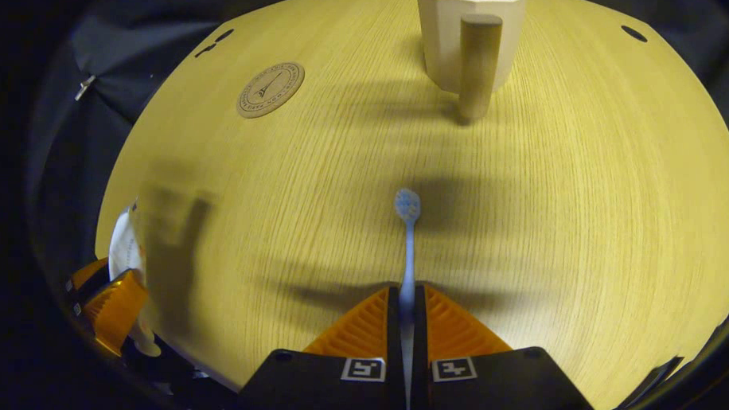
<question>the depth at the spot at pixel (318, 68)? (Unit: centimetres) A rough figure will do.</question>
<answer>about 25 cm</answer>
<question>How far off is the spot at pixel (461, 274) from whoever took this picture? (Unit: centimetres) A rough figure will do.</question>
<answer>about 14 cm</answer>
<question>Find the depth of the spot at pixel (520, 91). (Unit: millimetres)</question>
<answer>about 170 mm</answer>
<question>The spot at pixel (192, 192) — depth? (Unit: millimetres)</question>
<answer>about 238 mm</answer>
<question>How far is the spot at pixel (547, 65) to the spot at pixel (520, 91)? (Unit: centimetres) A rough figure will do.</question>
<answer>about 6 cm</answer>
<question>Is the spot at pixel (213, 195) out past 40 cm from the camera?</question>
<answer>no</answer>
